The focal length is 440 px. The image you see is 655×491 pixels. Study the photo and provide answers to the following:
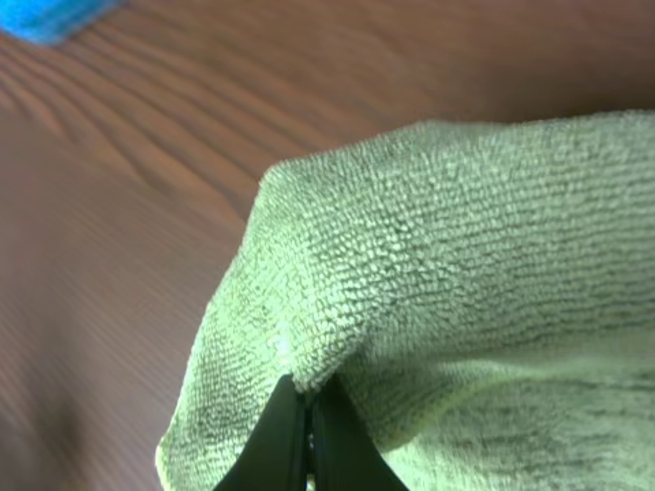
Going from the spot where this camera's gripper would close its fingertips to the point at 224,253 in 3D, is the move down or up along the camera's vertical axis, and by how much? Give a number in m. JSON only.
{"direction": "up", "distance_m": 0.031}

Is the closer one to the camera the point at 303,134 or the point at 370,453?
the point at 370,453

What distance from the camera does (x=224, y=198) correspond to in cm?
20.8

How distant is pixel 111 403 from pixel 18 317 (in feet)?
0.322

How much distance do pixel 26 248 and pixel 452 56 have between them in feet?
0.892

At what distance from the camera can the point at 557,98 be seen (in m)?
0.152

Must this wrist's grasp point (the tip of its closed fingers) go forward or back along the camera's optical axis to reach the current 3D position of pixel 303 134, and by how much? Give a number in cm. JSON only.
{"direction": "forward", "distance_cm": 9.7}

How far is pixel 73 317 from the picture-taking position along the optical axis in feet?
0.820

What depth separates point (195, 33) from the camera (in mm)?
220

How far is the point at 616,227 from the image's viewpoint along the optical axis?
9.6 centimetres

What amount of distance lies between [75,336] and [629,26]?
0.290 meters

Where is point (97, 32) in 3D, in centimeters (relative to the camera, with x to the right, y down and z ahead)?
(-13.6, -12.6, 25.1)

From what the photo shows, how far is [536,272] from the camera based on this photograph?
99mm

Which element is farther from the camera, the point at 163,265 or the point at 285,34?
the point at 163,265

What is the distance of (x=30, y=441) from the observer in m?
0.262

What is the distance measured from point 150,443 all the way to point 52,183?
0.548ft

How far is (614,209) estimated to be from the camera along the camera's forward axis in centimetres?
9.6

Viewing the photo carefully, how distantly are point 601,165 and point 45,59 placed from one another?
1.028 ft

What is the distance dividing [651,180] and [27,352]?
1.047 feet

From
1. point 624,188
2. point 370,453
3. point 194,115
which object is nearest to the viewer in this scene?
point 370,453

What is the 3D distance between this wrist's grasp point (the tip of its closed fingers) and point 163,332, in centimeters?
14.8

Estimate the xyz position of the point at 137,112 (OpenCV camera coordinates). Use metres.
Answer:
(-0.104, -0.073, 0.234)

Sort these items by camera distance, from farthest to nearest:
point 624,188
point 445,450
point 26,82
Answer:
point 26,82 > point 445,450 > point 624,188

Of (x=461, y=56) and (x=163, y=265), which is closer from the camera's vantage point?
(x=461, y=56)

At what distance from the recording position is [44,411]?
258 mm

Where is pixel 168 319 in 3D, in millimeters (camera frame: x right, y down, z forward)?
(-81, 38, 219)

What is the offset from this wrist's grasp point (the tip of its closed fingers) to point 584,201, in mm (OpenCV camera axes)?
(61, -44, 3)
